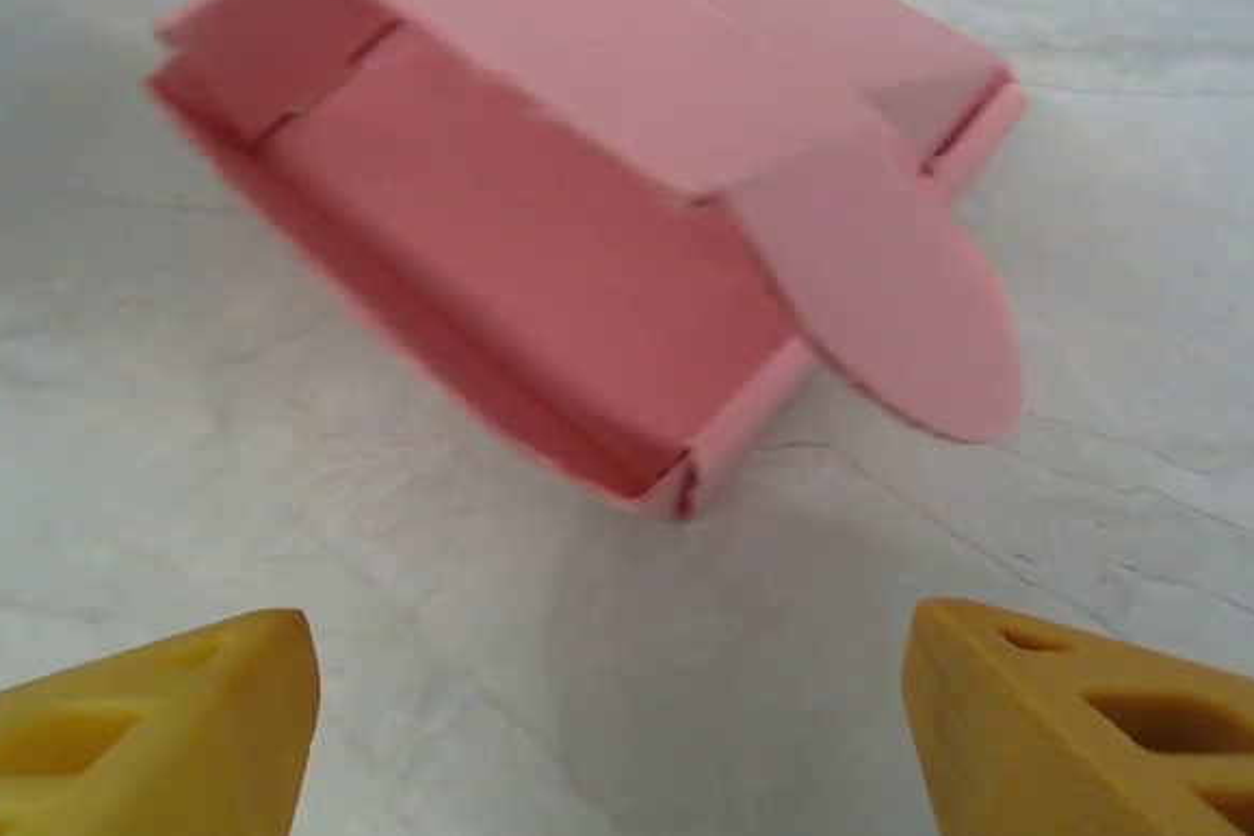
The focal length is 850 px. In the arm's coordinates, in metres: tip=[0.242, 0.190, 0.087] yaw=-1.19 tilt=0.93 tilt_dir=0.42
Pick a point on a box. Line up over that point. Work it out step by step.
Box: pixel (540, 135)
Where the gripper would land: (627, 699)
Offset right in the picture: about -0.019 m
Offset up in the picture: about 0.133 m
Picture right, in the arm's axes = (cos(yaw), sin(yaw)) = (cos(-1.19), sin(-1.19)) = (0.372, -0.928)
Picture up, in the arm's axes = (-sin(yaw), cos(yaw)) = (0.928, 0.372)
Move = offset right * picture right + offset up * picture up = -0.019 * (0.372, -0.928) + 0.133 * (0.928, 0.372) = (0.116, 0.067) m
Target = tip + move = (0.242, 0.190) + (0.116, 0.067) = (0.358, 0.257) m
Distance to move = sqrt(0.116^2 + 0.067^2) = 0.134 m
Lined up before the move (within 0.02 m)? 0.134 >= 0.02, so no
